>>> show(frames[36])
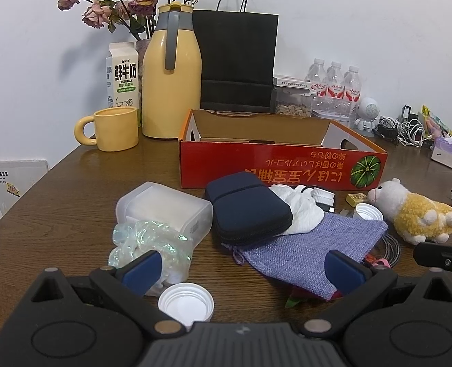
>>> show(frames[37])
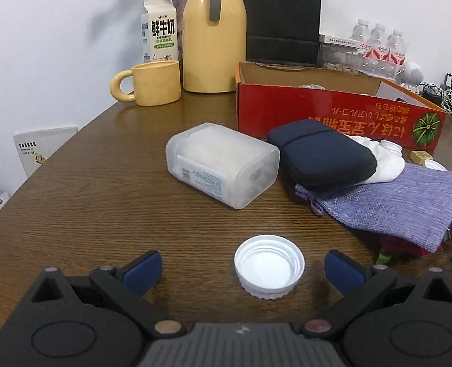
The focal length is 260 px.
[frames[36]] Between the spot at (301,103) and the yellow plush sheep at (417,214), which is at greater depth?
The spot at (301,103)

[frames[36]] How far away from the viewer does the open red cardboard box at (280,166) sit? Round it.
Roughly 35 centimeters

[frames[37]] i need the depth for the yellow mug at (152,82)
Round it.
Roughly 43 centimeters

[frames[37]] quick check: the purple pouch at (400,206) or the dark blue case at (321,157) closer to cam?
The purple pouch

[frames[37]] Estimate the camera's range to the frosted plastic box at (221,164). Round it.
Roughly 20 centimeters

